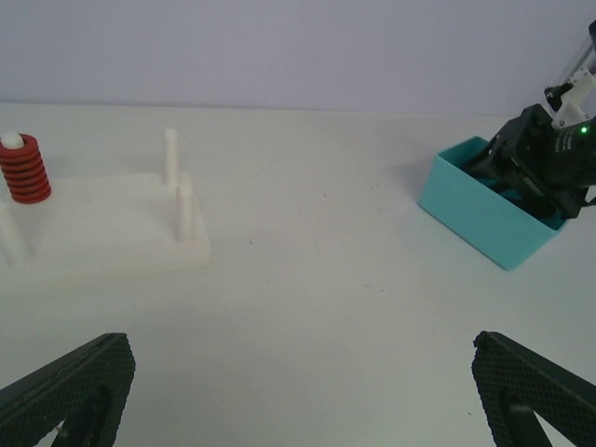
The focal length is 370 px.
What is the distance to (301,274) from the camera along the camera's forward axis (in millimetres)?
333

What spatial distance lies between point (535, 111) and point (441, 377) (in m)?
0.26

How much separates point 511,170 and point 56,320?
15.80 inches

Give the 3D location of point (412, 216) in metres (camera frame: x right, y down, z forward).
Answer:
(0.136, -0.013, 0.429)

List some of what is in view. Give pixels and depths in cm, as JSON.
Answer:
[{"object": "red spring", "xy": [25, 168], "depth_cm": 29.1}]

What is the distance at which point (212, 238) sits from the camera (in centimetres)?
34.3

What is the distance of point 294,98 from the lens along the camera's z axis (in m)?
0.56

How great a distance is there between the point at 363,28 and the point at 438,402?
47.6cm

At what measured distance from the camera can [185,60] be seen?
0.47 meters

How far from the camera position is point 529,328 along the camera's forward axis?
34.0cm

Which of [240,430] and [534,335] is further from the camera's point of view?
[534,335]

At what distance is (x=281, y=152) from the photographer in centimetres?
47.2

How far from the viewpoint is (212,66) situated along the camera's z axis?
0.48 m

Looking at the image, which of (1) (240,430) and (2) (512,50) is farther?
(2) (512,50)

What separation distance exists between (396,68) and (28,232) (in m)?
0.53

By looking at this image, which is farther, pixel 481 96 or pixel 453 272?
pixel 481 96

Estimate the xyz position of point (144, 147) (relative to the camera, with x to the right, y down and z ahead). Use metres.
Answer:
(-0.176, -0.093, 0.423)

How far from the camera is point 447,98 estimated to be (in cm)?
65.2
